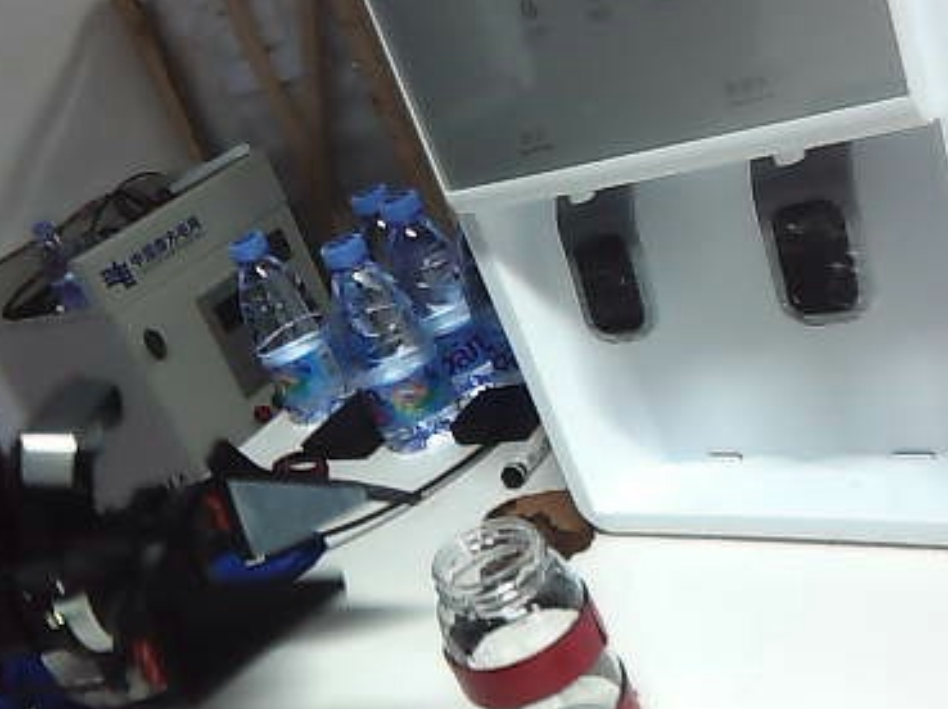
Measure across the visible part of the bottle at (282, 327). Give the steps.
Physical span ≈ 5.9 cm
Edge pixels: (253, 341), (314, 314)
Apparent span = √((314 - 253)² + (341 - 314)²) = 67 px
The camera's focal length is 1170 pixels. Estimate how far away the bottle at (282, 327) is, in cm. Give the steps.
Distance from the camera = focal length · physical span / apparent span = 1170 · 5.9 / 67 = 103.0 cm
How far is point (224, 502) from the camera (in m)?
0.58
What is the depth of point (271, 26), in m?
2.36
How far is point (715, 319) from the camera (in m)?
0.58
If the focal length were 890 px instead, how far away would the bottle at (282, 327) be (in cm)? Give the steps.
Distance from the camera = focal length · physical span / apparent span = 890 · 5.9 / 67 = 78.4 cm
